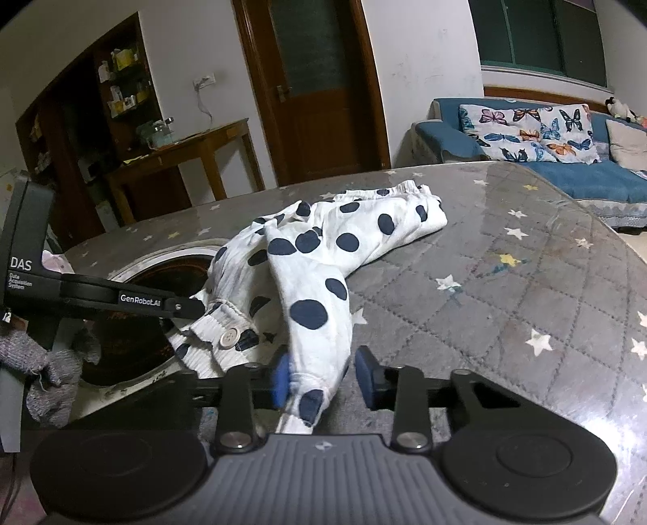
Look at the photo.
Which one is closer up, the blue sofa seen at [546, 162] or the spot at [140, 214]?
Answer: blue sofa seen at [546, 162]
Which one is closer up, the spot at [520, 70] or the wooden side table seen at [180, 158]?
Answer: wooden side table seen at [180, 158]
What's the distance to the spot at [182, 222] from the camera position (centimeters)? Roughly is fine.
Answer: 54
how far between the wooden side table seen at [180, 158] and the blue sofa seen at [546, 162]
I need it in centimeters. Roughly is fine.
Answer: 213
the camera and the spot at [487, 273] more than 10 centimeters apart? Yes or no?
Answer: yes
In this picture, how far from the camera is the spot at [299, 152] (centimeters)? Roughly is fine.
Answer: 227
